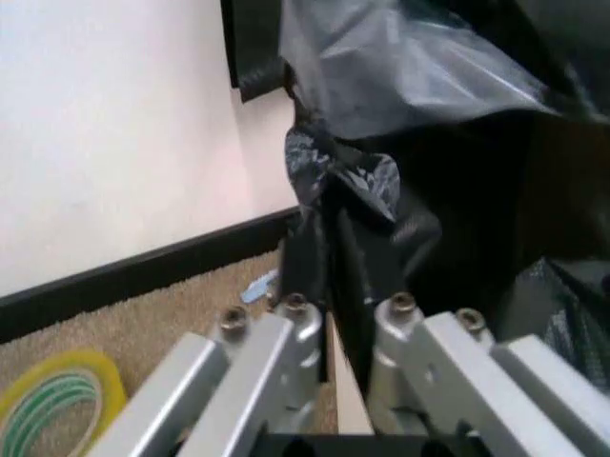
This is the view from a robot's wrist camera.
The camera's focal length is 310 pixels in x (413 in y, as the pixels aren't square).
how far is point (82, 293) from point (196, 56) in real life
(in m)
0.277 m.
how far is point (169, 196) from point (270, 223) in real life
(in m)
0.157 m.
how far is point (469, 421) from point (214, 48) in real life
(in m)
0.361 m.
